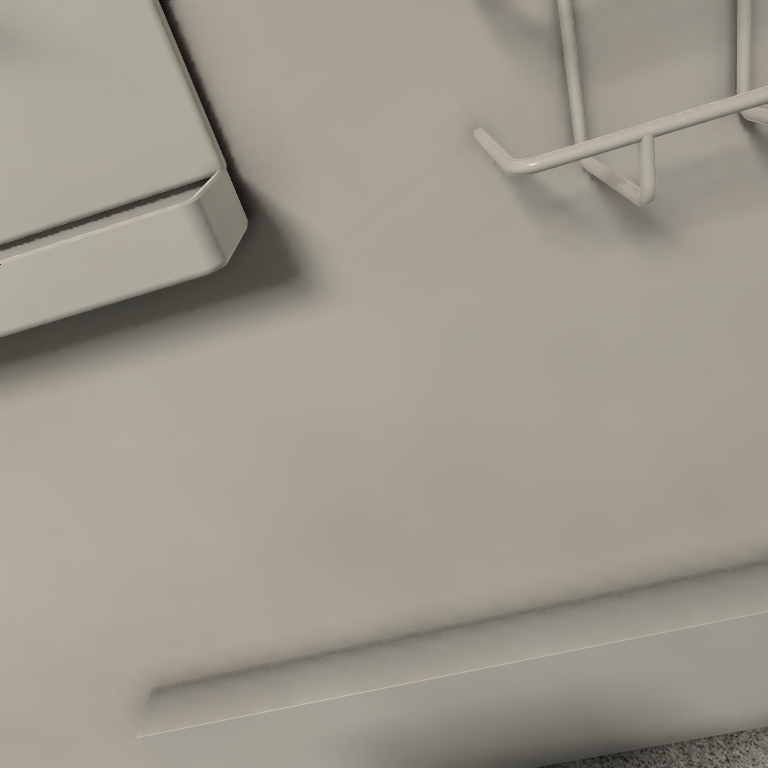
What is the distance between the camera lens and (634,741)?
20.60 inches

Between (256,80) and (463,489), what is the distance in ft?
0.925

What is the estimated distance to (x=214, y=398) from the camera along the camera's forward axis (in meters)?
0.379

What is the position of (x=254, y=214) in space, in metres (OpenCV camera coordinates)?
(-0.069, -0.090, 0.320)

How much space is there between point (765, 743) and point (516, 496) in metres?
0.327

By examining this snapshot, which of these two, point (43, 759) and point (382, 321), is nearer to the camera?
point (382, 321)

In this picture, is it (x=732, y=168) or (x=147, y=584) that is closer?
(x=732, y=168)

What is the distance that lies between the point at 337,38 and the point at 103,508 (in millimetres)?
335

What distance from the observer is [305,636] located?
1.648 ft

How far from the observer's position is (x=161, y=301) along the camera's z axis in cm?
34.4

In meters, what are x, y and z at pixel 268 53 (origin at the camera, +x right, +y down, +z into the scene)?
(-0.054, -0.154, 0.281)

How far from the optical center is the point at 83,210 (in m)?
0.303

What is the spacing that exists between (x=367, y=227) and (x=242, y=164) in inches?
2.79

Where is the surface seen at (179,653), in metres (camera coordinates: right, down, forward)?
(-0.172, 0.227, 0.510)

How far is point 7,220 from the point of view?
30.4 centimetres

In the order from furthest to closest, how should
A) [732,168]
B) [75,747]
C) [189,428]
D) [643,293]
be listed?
[75,747], [189,428], [643,293], [732,168]

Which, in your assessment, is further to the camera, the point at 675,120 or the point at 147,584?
the point at 147,584

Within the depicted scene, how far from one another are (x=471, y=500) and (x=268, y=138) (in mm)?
269

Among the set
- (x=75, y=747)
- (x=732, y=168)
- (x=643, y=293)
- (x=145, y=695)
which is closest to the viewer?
(x=732, y=168)

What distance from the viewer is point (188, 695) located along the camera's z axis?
52.0 cm

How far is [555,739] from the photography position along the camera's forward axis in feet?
1.701

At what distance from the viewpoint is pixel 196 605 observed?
0.479 m

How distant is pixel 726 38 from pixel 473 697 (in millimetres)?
467
